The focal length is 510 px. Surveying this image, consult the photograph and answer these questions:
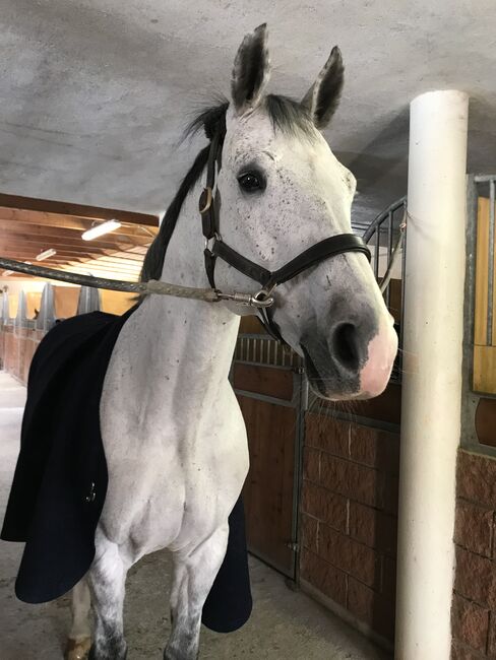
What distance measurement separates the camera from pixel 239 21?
134cm

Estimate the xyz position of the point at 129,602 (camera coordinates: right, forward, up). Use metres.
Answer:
(-0.50, 2.16, -1.16)

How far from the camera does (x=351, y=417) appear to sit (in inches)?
78.2

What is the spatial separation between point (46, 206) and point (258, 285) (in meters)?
2.95

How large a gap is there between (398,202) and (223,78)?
0.77 metres

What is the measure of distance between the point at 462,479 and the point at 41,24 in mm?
1823

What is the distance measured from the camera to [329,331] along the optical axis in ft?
2.56

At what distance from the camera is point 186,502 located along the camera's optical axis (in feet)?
3.90

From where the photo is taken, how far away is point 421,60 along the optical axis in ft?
4.87

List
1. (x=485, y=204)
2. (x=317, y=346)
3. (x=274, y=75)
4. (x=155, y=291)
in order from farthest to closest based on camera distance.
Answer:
(x=485, y=204) > (x=274, y=75) > (x=155, y=291) > (x=317, y=346)

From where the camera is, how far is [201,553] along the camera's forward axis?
4.18 feet

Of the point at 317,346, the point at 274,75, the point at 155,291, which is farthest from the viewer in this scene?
the point at 274,75

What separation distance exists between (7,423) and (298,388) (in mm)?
4430

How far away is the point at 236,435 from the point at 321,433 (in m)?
1.04

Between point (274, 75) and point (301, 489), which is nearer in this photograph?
point (274, 75)

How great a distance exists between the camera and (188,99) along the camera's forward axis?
1.82 meters

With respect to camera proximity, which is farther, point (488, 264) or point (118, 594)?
point (488, 264)

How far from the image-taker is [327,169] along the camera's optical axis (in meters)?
0.90

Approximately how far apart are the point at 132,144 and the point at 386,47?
1252mm

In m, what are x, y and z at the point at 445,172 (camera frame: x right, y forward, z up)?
(0.64, 1.63, 0.51)

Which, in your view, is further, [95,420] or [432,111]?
[432,111]

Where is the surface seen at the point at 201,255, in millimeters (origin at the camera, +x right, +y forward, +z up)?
(-95, 1048, 154)

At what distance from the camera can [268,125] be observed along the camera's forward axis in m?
0.92
